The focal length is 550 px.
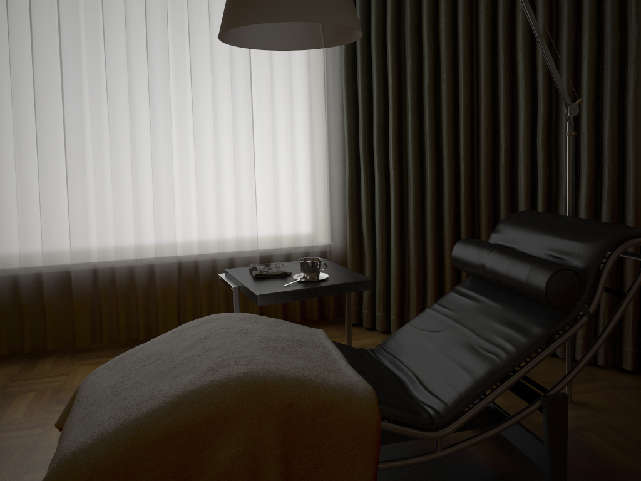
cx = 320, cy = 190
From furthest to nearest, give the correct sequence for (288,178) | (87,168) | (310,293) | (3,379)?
1. (288,178)
2. (87,168)
3. (3,379)
4. (310,293)

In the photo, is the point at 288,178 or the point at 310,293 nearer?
the point at 310,293

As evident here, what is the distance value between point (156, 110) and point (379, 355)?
71.5 inches

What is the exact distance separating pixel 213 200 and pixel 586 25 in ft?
6.84

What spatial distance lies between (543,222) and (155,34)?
7.18 ft

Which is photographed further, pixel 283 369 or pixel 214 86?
pixel 214 86

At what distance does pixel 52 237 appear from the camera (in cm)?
291

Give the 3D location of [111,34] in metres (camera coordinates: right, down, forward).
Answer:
(-1.11, -0.83, 2.92)

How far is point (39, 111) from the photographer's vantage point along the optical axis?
284 cm

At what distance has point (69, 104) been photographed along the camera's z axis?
2.88 m

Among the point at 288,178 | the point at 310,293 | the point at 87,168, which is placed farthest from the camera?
the point at 288,178

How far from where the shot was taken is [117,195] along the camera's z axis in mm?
2970

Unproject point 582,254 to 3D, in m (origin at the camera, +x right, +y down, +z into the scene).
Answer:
(0.79, 0.19, 1.67)

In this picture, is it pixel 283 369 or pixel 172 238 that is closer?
pixel 283 369

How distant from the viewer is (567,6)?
8.41 ft

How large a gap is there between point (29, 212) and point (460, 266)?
2.21m

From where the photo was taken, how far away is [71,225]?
9.56ft

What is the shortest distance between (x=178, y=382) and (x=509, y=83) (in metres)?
2.14

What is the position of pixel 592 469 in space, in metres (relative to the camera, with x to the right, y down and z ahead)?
(0.88, 0.90, 1.79)

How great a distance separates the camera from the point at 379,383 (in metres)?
1.65

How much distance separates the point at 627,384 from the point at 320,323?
164cm

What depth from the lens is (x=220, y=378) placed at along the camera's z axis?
137cm

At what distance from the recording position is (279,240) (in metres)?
3.20
